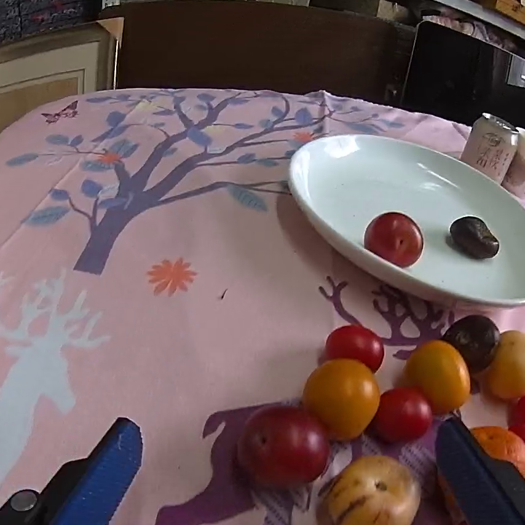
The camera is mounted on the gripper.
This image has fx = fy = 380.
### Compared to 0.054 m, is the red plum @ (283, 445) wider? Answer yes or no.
no

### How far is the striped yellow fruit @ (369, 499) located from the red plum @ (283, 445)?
~0.042 m

